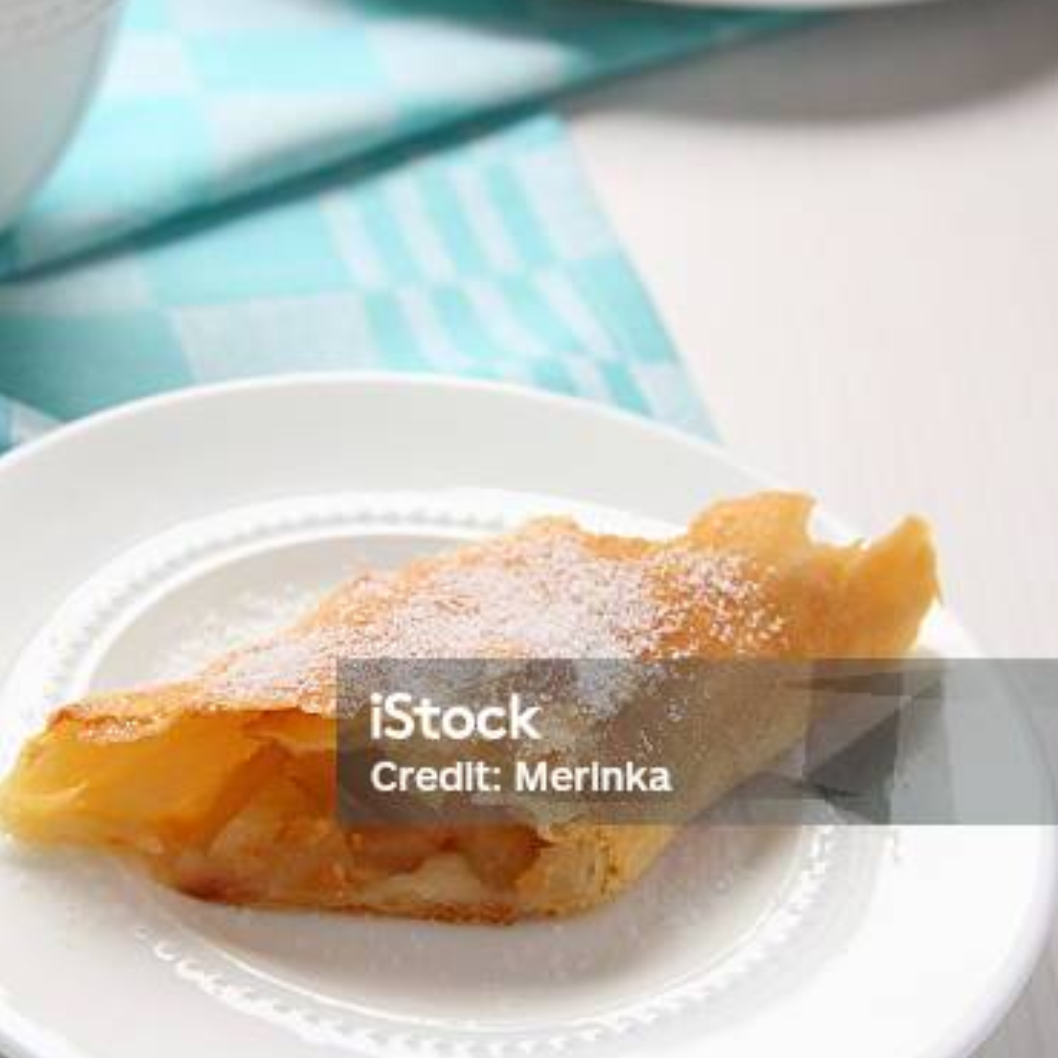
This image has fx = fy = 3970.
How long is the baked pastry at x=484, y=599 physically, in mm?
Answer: About 145mm, I think.
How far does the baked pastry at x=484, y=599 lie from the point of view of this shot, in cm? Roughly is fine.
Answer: The depth is 62cm.
